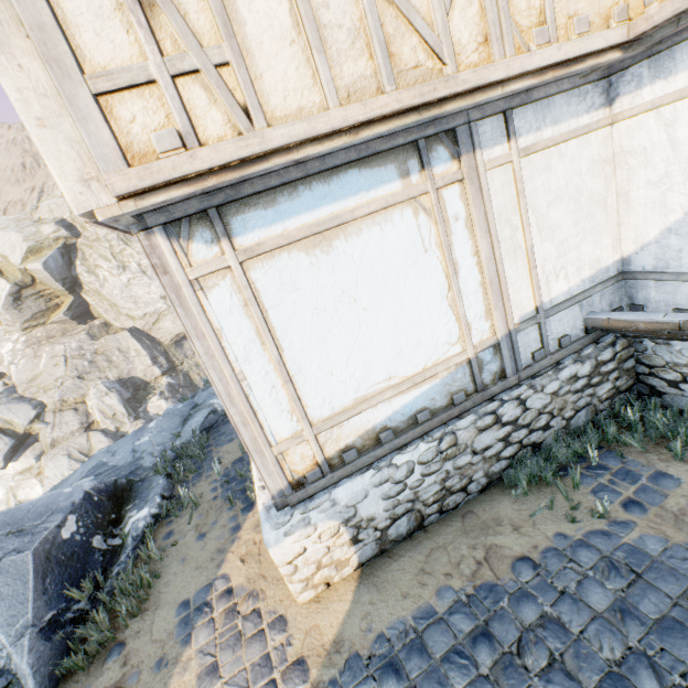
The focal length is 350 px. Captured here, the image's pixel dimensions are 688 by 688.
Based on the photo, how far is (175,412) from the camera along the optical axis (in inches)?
365

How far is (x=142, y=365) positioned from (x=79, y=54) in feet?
102

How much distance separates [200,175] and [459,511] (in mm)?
4190

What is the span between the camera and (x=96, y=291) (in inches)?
1180

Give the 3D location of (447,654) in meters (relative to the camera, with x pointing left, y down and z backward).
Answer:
(-0.85, 2.55, -2.88)

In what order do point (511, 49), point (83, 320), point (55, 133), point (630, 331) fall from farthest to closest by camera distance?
1. point (83, 320)
2. point (630, 331)
3. point (511, 49)
4. point (55, 133)

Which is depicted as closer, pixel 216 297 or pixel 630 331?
pixel 216 297

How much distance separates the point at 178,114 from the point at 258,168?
0.53 metres

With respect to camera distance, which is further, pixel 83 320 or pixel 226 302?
pixel 83 320

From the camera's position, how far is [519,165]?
364cm

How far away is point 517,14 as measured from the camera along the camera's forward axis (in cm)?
272

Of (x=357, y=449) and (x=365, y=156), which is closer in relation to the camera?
(x=365, y=156)

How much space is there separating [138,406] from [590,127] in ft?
102

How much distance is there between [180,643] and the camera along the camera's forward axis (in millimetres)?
3737

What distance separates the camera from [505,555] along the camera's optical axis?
11.3ft

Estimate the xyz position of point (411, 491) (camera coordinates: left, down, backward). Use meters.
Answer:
(-0.74, 1.61, -3.86)

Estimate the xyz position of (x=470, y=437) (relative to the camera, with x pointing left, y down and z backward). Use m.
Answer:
(-1.42, 1.05, -3.97)

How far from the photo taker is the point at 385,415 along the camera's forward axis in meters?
3.79

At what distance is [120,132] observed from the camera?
2.08 metres

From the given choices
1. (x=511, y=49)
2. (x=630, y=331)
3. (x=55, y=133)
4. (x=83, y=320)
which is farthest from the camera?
(x=83, y=320)

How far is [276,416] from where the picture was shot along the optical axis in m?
3.39

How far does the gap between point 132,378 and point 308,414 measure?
30194 millimetres

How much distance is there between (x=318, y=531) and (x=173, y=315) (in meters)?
31.1
